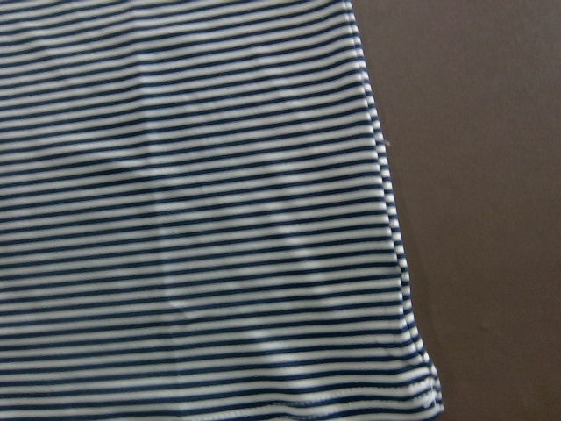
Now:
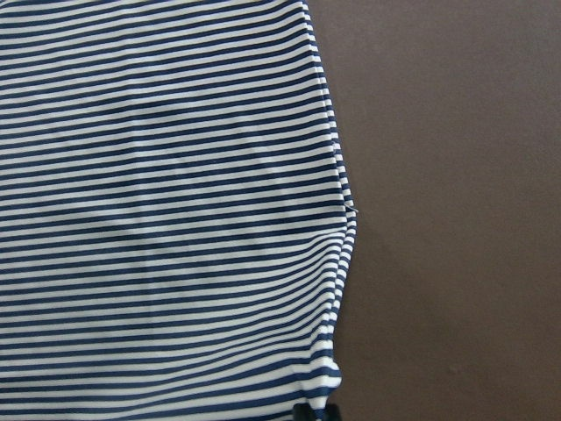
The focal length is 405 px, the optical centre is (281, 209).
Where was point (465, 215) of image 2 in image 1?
[502, 175]
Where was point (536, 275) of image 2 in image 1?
out of view
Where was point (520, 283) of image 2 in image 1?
out of view
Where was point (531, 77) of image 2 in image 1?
out of view
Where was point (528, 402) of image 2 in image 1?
out of view
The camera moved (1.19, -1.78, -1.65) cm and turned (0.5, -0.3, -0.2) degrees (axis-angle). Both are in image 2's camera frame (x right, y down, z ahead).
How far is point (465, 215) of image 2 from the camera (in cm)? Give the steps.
Same point in image 1: (502, 175)
Lens distortion: small
Without the rotation = (502, 175) rotated by (-0.5, 0.3, 0.2) degrees = (505, 179)
Parallax in x = 505 - 465 = 40 px
Pixels from centre = 505 - 281 = 224 px
Depth = (focal length · move right - pixels from centre · move ahead) / parallax = (405 · 1.19 - 224 · (-1.65)) / 40 = (481.95 - (-369.6)) / 40 = 851.55 / 40 = 21.3 cm
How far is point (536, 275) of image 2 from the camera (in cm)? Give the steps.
Same point in image 1: out of view, so can't triangulate
Depth by eye ≈ 20.8 cm
